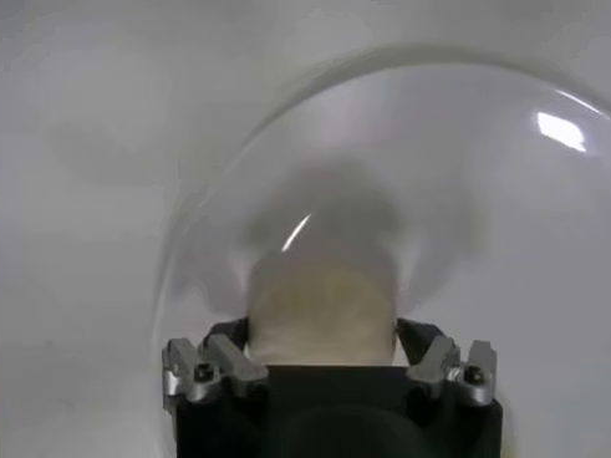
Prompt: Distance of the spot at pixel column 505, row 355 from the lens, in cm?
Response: The spot at pixel column 505, row 355 sits about 24.0 centimeters away.

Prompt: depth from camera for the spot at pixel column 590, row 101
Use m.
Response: Somewhere near 0.245 meters.

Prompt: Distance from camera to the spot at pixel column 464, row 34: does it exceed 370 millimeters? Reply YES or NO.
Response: NO

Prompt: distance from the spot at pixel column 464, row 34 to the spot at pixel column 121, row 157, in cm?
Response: It's about 21.3 centimeters.

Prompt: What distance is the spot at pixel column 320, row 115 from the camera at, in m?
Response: The camera is 0.226 meters from the spot at pixel column 320, row 115.

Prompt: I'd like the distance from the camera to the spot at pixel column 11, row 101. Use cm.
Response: Estimated at 23.6 centimeters.

